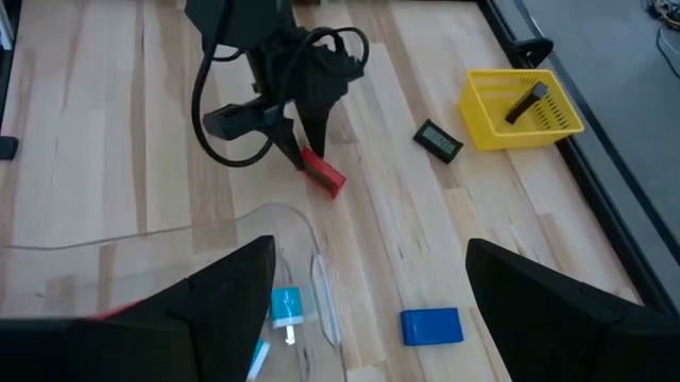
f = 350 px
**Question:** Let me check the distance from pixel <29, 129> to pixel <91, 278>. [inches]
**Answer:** 7.7 inches

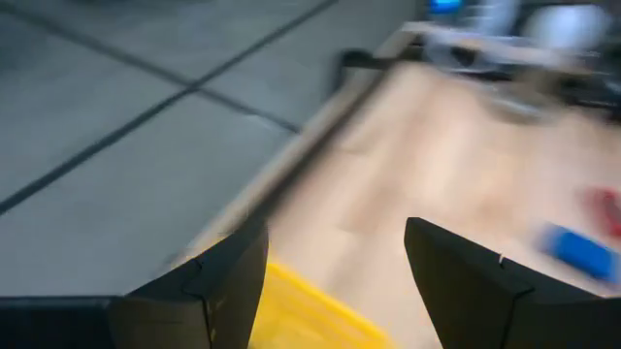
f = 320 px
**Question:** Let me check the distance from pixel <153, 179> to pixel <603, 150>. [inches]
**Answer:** 67.3 inches

